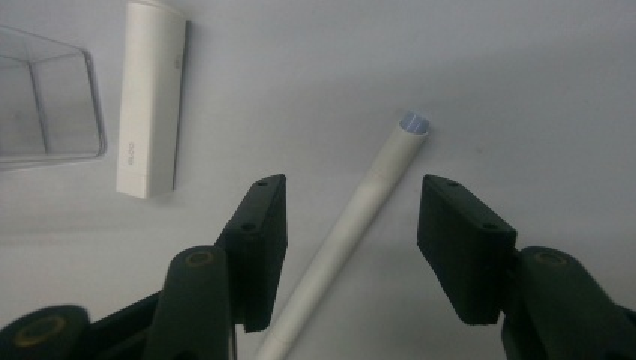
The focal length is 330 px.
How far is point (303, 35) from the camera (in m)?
0.144
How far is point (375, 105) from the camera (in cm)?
13.9
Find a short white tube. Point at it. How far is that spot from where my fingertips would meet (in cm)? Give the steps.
Where the fingertips would meet: at (343, 199), depth ≈ 11.2 cm
Short white tube: at (396, 155), depth ≈ 13.0 cm
Ahead = object depth - fingertip depth = 13.0 - 11.2 = 1.8 cm
Right of the fingertips ≈ 2.3 cm
Down from the fingertips ≈ -1.6 cm
Total distance = √(ahead² + right² + down²) = √(1.8² + 2.3² + (-1.6)²) = 3.3 cm
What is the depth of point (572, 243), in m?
0.122
